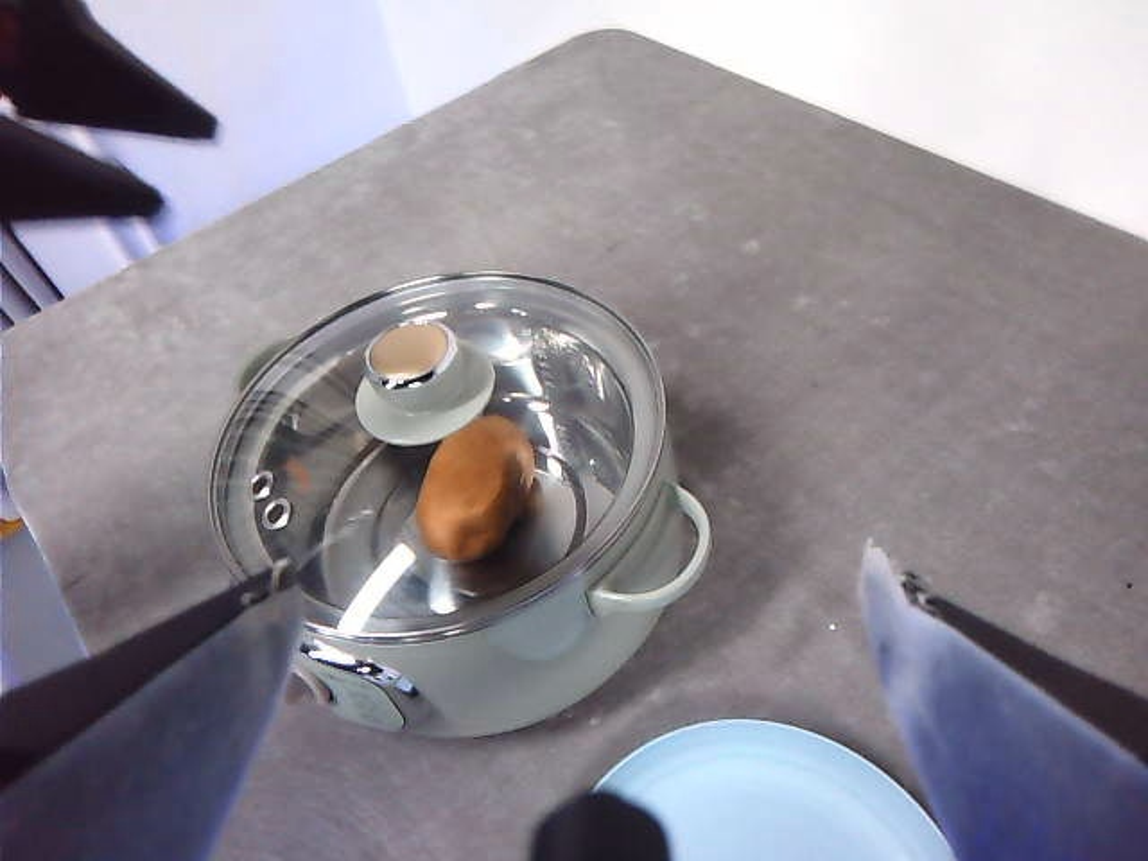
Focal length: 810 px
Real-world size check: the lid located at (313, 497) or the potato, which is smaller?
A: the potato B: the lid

A

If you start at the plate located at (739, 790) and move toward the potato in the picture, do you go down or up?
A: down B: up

B

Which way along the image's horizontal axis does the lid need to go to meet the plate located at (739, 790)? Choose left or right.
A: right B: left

A

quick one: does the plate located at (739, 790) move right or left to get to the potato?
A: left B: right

A

